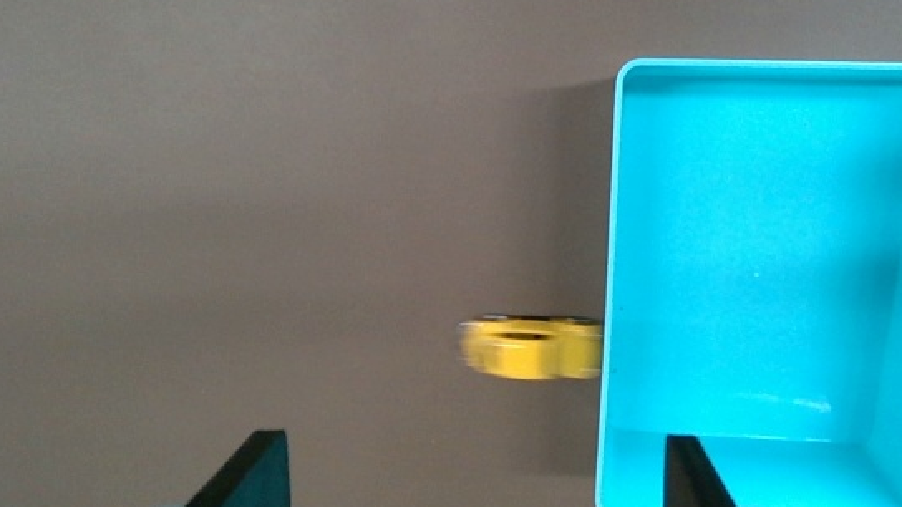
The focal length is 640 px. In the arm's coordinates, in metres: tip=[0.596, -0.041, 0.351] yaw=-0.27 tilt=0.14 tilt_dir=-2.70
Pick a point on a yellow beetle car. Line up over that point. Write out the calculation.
Yellow beetle car: at (514, 347)
Going straight down, the gripper lands at: (553, 200)
Error right in the picture ~ -0.029 m
Error up in the picture ~ -0.112 m
Picture right, in the arm's axes = (cos(yaw), sin(yaw)) = (cos(-0.27), sin(-0.27)) = (0.964, -0.267)
Picture up, in the arm's axes = (-sin(yaw), cos(yaw)) = (0.267, 0.964)
Move = error right * picture right + error up * picture up = -0.029 * (0.964, -0.267) + (-0.112) * (0.267, 0.964) = (-0.058, -0.100) m
Goal = tip + move = (0.596, -0.041) + (-0.058, -0.100) = (0.538, -0.141) m
Length of the move = sqrt((-0.058)**2 + (-0.100)**2) = 0.116 m
Lined up before moving (within 0.02 m)? 0.116 >= 0.02, so no
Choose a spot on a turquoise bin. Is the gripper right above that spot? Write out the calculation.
Turquoise bin: at (809, 212)
Going straight down, the gripper lands at: (553, 200)
Error right in the picture ~ 0.196 m
Error up in the picture ~ -0.009 m
Picture right, in the arm's axes = (cos(yaw), sin(yaw)) = (cos(-0.27), sin(-0.27)) = (0.964, -0.267)
Picture up, in the arm's axes = (-sin(yaw), cos(yaw)) = (0.267, 0.964)
Move = error right * picture right + error up * picture up = 0.196 * (0.964, -0.267) + (-0.009) * (0.267, 0.964) = (0.187, -0.061) m
Goal = tip + move = (0.596, -0.041) + (0.187, -0.061) = (0.783, -0.102) m
Length of the move = sqrt(0.187**2 + (-0.061)**2) = 0.197 m
Lined up (within 0.02 m)? 0.197 >= 0.02, so no
